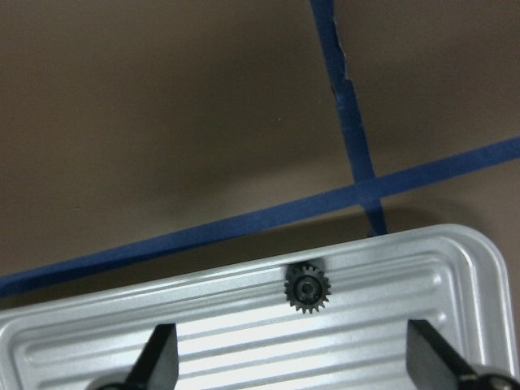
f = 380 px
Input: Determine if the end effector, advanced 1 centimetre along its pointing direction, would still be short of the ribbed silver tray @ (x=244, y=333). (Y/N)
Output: Y.
